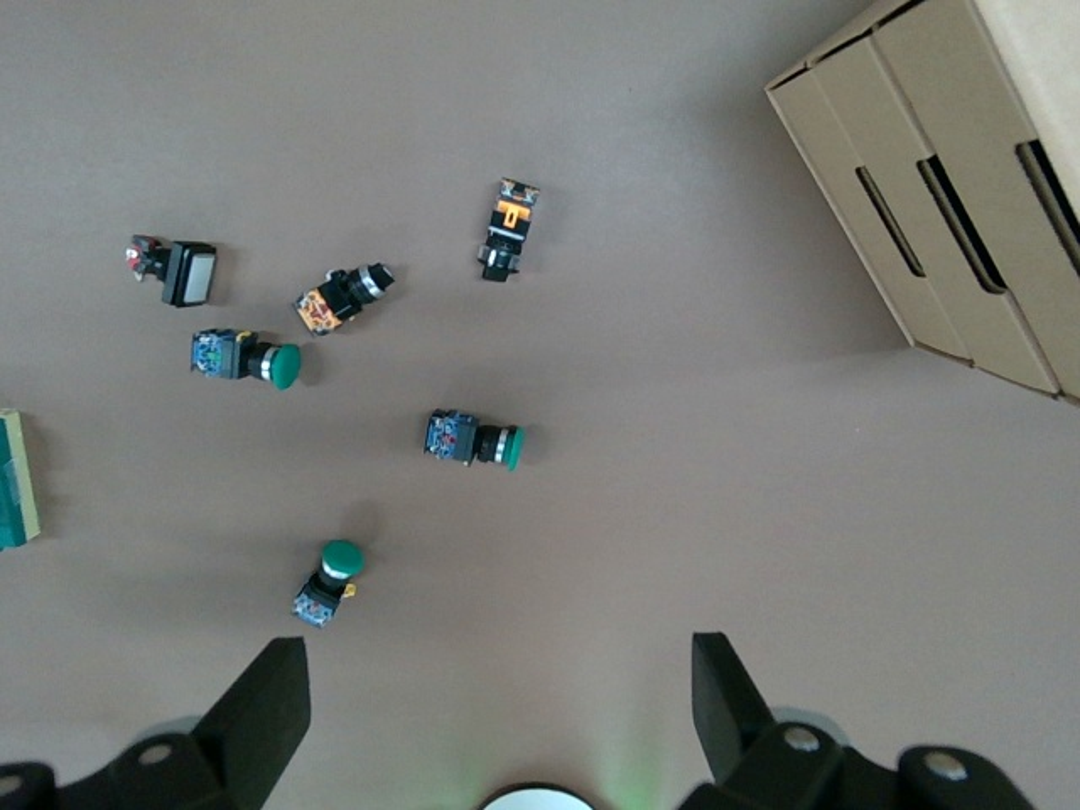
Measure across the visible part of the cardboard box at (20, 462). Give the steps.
Physical span ≈ 11.5 cm
Edge pixels: (20, 415), (20, 544)
Apparent span = 544 - 415 = 129 px
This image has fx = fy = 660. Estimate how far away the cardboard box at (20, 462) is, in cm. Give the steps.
Depth = focal length × physical span / apparent span = 660 × 11.5 / 129 = 58.8 cm
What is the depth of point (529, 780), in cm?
67.4
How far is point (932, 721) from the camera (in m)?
0.644
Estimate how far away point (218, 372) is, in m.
0.524
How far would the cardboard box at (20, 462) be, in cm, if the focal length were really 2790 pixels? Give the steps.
Depth = focal length × physical span / apparent span = 2790 × 11.5 / 129 = 248.7 cm
